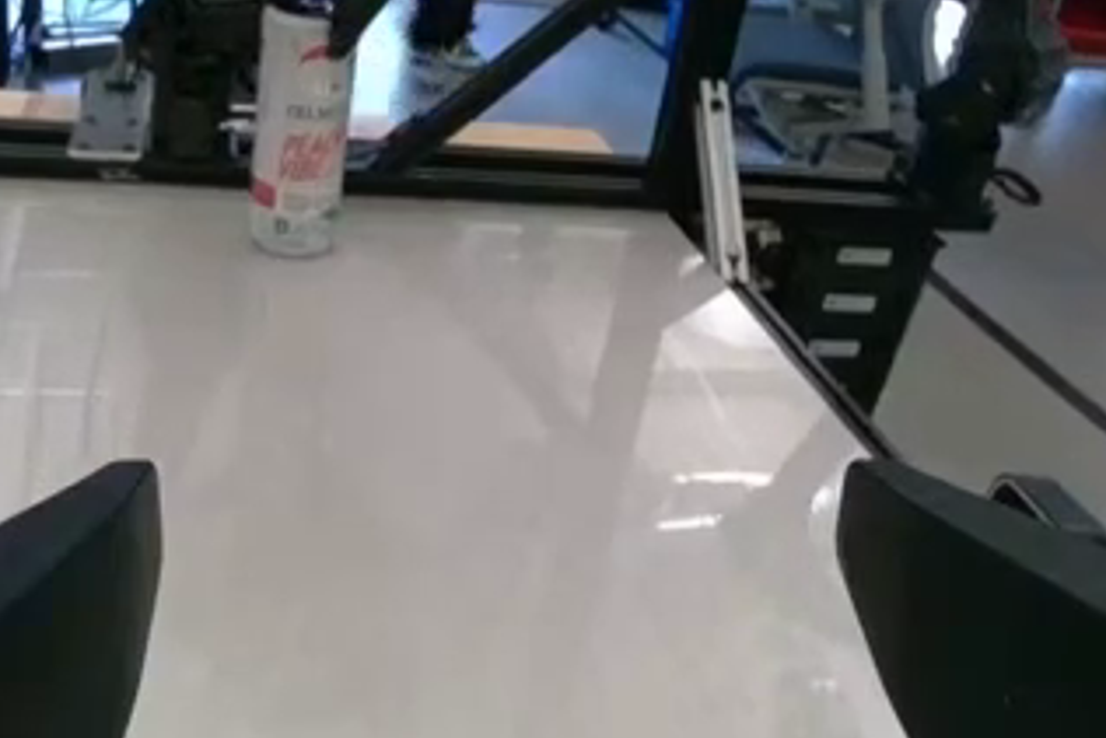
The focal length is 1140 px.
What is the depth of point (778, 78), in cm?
345.1
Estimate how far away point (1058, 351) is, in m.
2.615
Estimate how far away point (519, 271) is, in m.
0.783
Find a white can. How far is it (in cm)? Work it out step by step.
Pixel: (295, 120)
Edges: (289, 257), (308, 17)
Size in the image = √((308 - 289)² + (257 - 17)²) = 241 px
Actual size ≈ 16.0 cm
Distance from the camera = focal length · actual size / size in the image = 1140 · 16.0 / 241 = 75.7 cm
